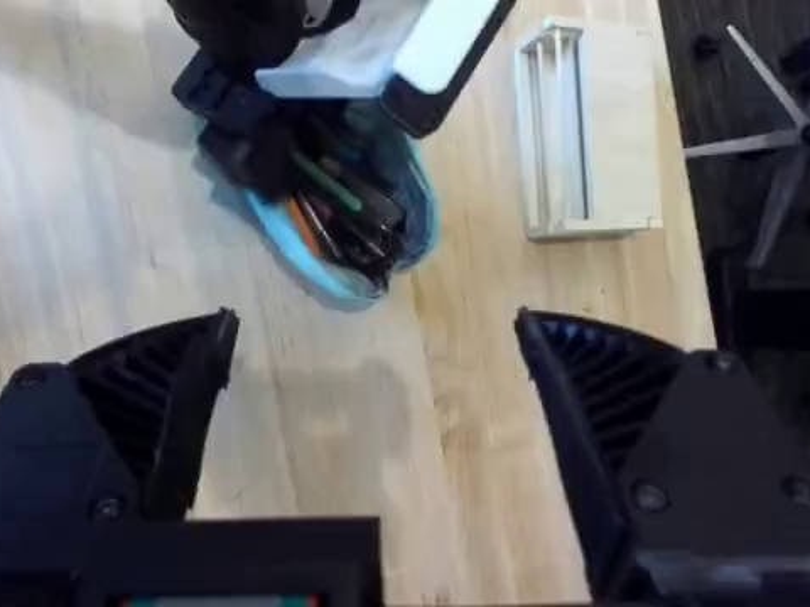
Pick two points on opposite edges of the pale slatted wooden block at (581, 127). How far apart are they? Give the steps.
Real size ≈ 12.2 cm
Opposite edges: (515, 129), (655, 126)
Size in pixels = √((655 - 515)² + (129 - 126)²) = 140 px
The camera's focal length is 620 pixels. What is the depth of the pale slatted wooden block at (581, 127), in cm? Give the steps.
Depth = focal length · real size / size in pixels = 620 · 12.2 / 140 = 54.0 cm
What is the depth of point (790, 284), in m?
1.764
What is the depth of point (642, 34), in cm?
55.1
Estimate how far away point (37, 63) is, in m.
0.486
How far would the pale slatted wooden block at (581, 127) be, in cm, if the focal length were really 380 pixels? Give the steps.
Depth = focal length · real size / size in pixels = 380 · 12.2 / 140 = 33.1 cm
